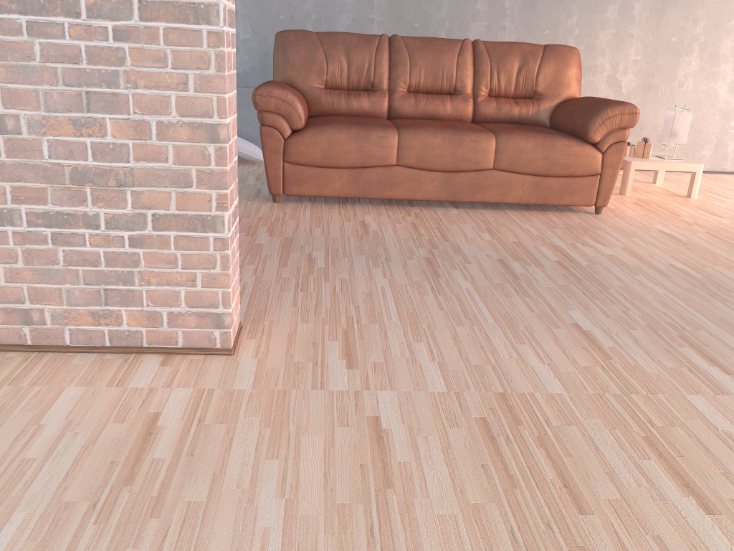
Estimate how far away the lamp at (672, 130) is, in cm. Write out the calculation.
Endpoints: (683, 106), (673, 160)
Actual size ≈ 38.9 cm
Apparent size = sqrt((683 - 673)^2 + (160 - 106)^2) = 55 px
Focal length ≈ 640 px
Depth = focal length * actual size / apparent size = 640 * 38.9 / 55 = 452.7 cm
